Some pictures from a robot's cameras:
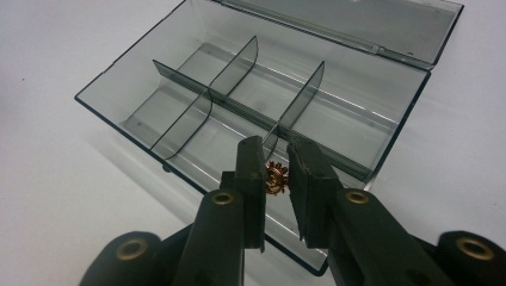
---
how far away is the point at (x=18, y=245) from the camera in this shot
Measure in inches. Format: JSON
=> {"value_in": 6.9}
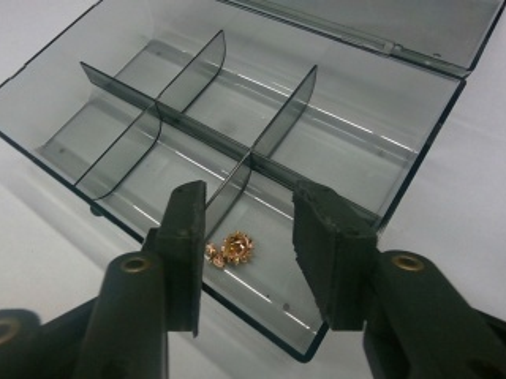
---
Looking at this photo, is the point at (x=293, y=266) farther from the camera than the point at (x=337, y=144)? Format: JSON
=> {"value": false}
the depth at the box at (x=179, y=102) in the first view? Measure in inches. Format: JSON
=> {"value_in": 8.4}
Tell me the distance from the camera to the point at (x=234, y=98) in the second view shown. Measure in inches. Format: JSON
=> {"value_in": 7.9}
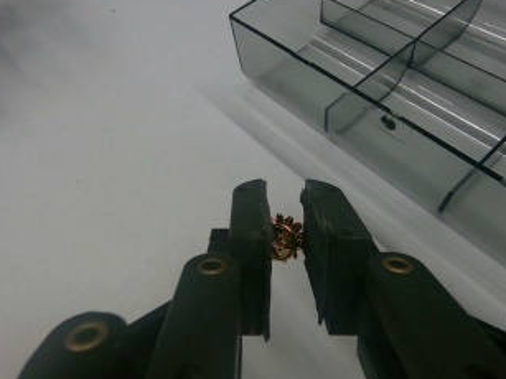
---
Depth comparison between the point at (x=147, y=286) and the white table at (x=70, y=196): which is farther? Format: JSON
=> {"value": "white table at (x=70, y=196)"}
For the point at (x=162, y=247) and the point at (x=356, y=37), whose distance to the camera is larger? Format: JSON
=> {"value": "point at (x=356, y=37)"}
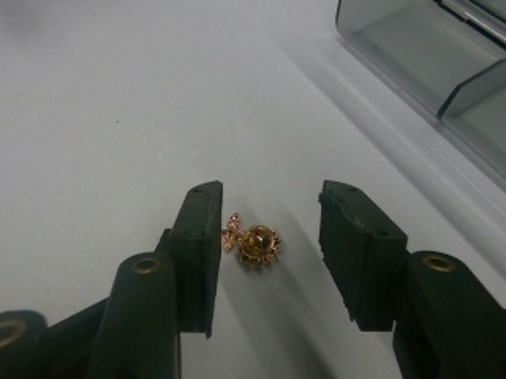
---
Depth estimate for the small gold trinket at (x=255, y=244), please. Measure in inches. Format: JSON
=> {"value_in": 4.6}
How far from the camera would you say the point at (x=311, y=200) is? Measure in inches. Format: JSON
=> {"value_in": 4.9}
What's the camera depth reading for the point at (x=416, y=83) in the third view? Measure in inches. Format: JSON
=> {"value_in": 7.1}
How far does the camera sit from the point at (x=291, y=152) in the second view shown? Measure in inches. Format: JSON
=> {"value_in": 7.1}
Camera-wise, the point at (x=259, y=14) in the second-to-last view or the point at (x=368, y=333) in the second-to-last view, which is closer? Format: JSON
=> {"value": "point at (x=368, y=333) in the second-to-last view"}
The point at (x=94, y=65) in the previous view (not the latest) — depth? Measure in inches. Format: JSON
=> {"value_in": 9.2}
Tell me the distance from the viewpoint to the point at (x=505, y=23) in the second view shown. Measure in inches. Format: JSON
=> {"value_in": 8.5}
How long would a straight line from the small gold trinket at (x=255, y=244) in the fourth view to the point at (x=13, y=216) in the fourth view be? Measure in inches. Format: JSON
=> {"value_in": 3.6}
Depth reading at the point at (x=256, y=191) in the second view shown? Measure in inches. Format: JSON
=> {"value_in": 6.7}
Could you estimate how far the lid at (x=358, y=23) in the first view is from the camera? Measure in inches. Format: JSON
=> {"value_in": 8.9}
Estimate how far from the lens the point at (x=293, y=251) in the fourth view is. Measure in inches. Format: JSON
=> {"value_in": 4.6}
